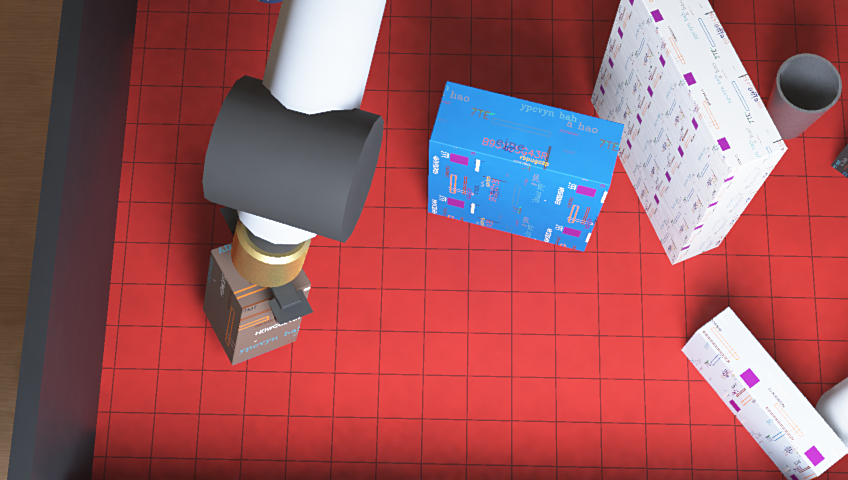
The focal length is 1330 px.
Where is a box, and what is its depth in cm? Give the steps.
Position in the image: (763, 398)
Edge pixels: (703, 326), (823, 471)
Apparent size = √((823 − 703)² + (471 − 326)²) = 188 px
Real size ≈ 17.4 cm
Depth = focal length × real size ÷ apparent size = 1330 × 17.4 ÷ 188 = 123.1 cm
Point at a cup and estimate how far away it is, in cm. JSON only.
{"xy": [804, 91], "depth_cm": 142.4}
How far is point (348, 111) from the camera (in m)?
1.077
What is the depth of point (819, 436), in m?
1.257
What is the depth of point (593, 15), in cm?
148.7
